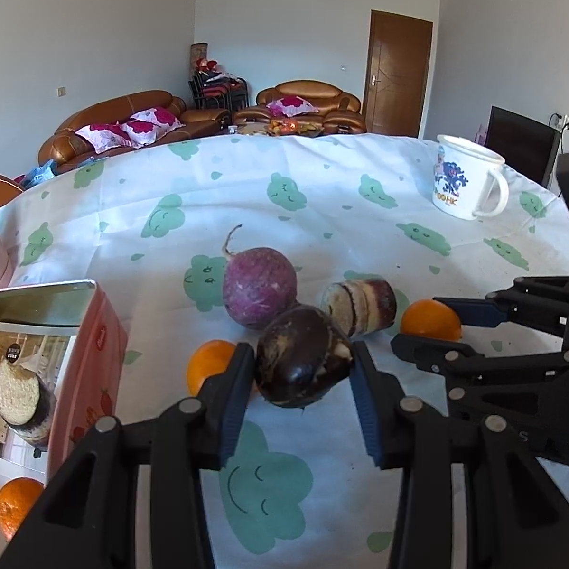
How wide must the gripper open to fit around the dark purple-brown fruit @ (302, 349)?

About 3.9 cm.

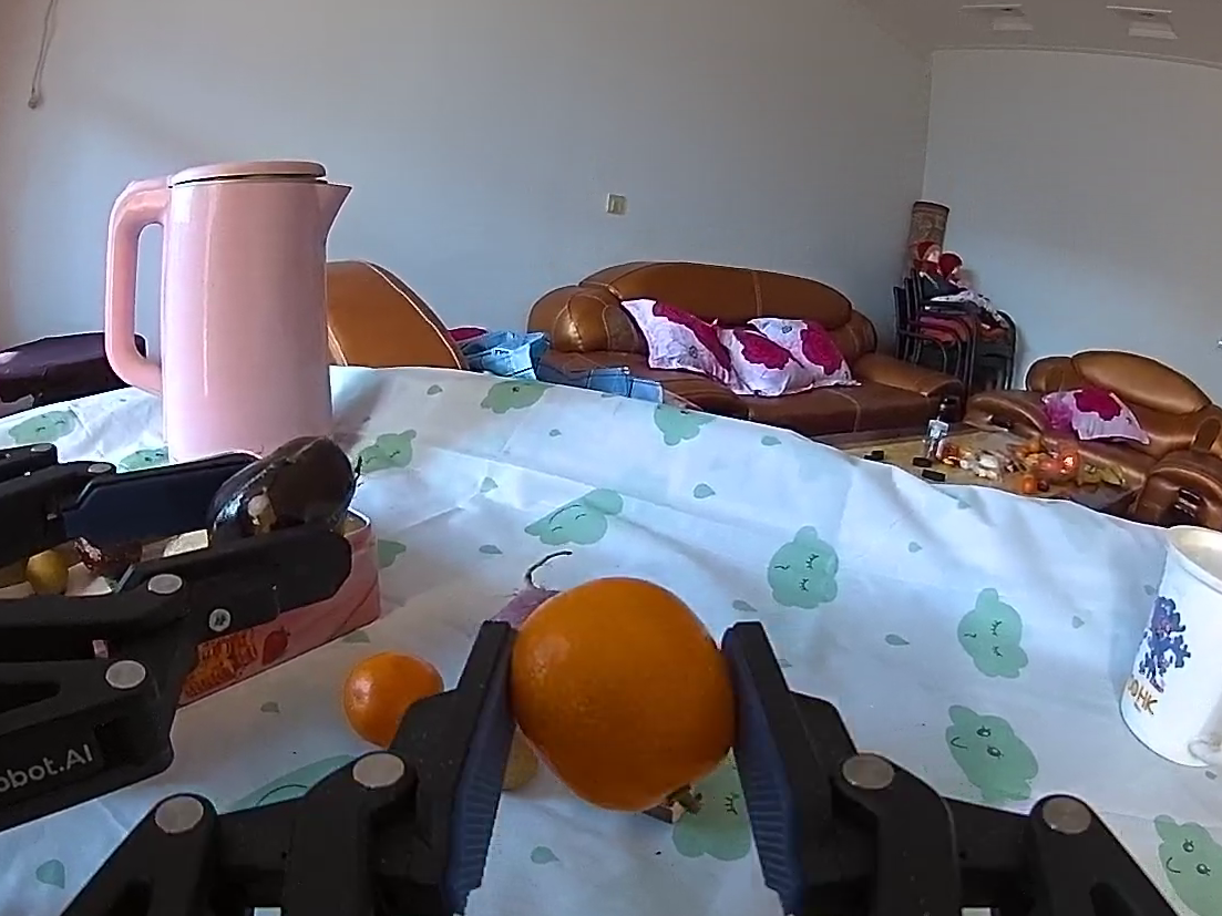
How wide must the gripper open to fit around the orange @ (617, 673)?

About 3.3 cm.

